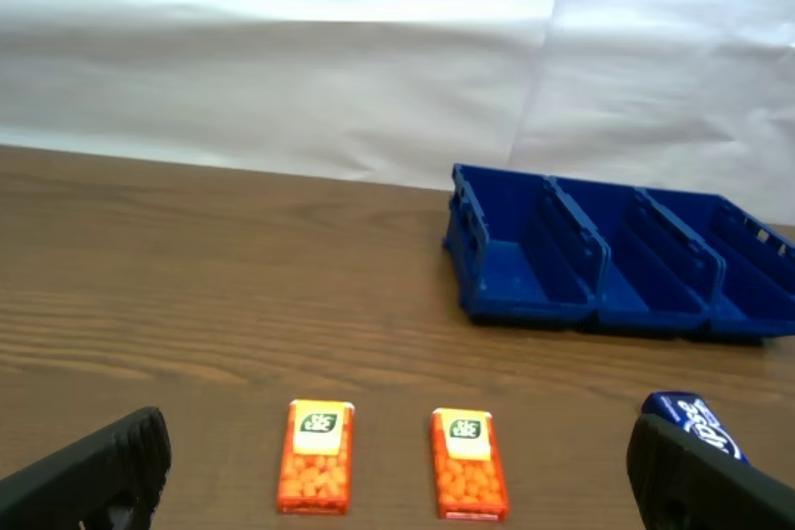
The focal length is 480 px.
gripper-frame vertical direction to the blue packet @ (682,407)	down
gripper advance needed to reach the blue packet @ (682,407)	0.178 m
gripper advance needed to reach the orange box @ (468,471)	0.118 m
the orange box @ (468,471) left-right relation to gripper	right
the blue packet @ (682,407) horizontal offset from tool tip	0.181 m to the right
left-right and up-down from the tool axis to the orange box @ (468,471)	0.037 m to the right; 0.147 m down
